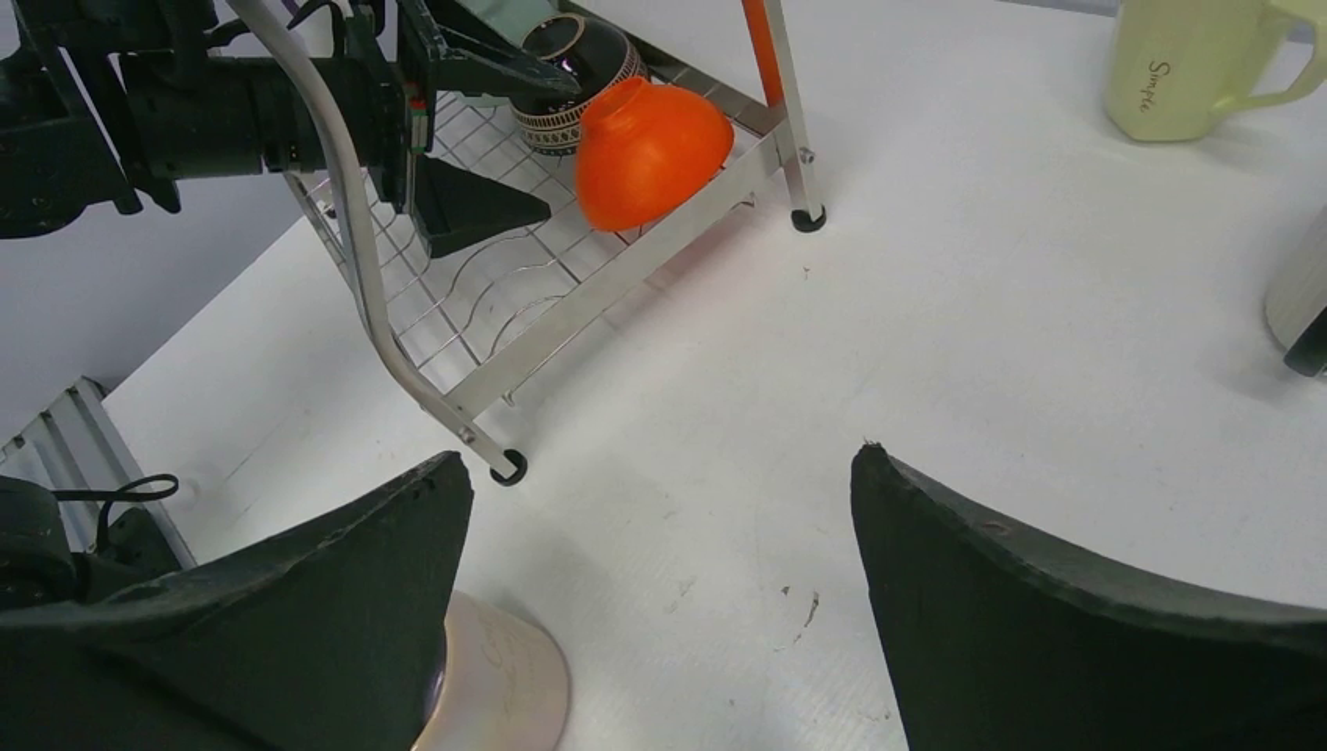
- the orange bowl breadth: 9.6 cm
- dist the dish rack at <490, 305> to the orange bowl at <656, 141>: 15.8 cm
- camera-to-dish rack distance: 45.8 cm
